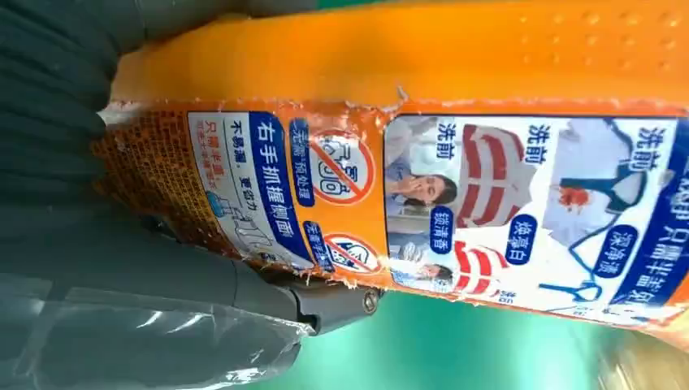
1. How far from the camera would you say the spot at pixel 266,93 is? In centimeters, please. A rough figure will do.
8
